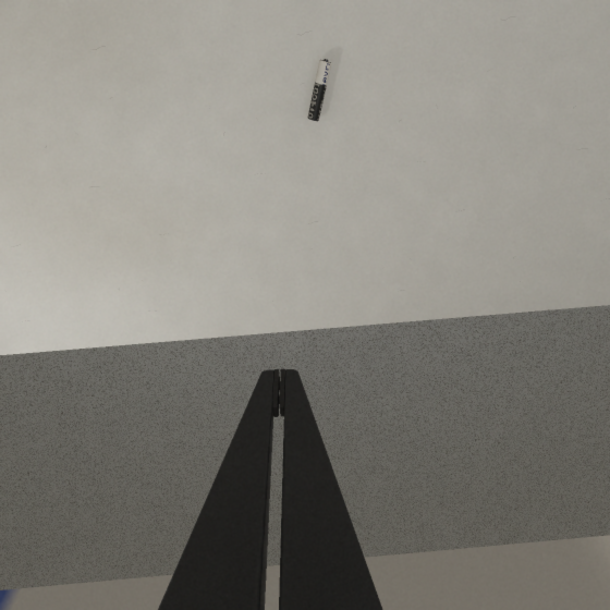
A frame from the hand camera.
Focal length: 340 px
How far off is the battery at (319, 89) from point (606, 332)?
About 187.7 cm.
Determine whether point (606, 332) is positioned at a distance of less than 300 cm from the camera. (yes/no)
Yes.
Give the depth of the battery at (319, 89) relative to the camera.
About 28.7 cm.
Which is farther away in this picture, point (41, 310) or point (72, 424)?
Point (72, 424).
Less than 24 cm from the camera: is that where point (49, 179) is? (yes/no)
No.
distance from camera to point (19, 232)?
About 36.2 cm.
